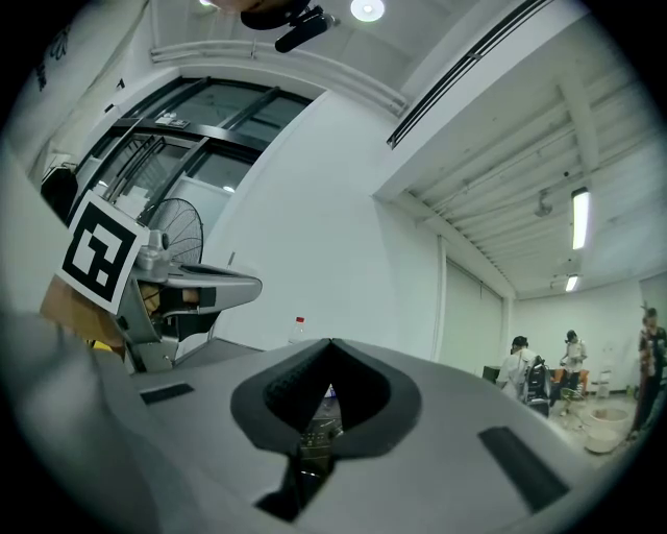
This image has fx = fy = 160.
distance from camera to point (307, 322)? (in centimeters)

107.5 centimetres

depth check: point (249, 322) beyond point (335, 188)?

no

Check whether the distance from the camera to point (212, 310) is below 5 centimetres.

no

What's the camera's distance to point (319, 260)? (in centimeters)

121.3 centimetres

Work out how far point (285, 296) is from the camera's viewpoint. (in centimeters)

106.0 centimetres

Is distance camera to point (238, 244) smaller than 70 centimetres?

no

